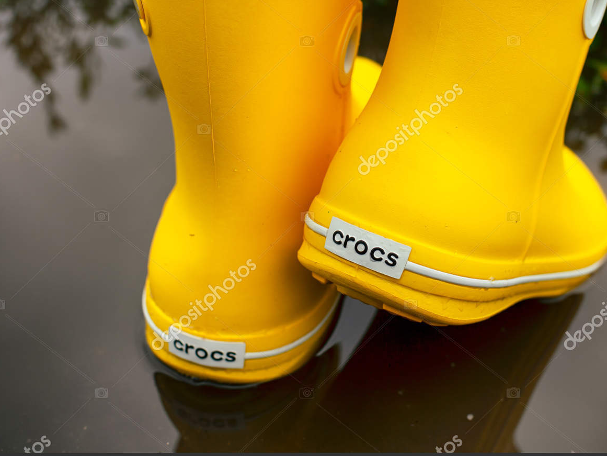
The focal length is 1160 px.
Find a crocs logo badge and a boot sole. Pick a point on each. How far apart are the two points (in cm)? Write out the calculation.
Crocs logo badge: pixel (207, 351), depth: about 56.1 cm
Boot sole: pixel (426, 290), depth: about 52.0 cm
Difference across the image: about 10.9 cm
Depth difference = 56.1 - 52.0 = 4.1 cm
Total distance = sqrt(difference across the image^2 + depth difference^2) = sqrt(10.9^2 + 4.1^2) = 11.6 cm
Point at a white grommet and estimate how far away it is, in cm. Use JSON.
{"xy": [348, 47], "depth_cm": 54.3}
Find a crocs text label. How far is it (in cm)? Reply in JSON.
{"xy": [367, 248], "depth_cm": 51.6}
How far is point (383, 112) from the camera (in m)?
0.524
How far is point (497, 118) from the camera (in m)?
0.515
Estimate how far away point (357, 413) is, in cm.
57.0
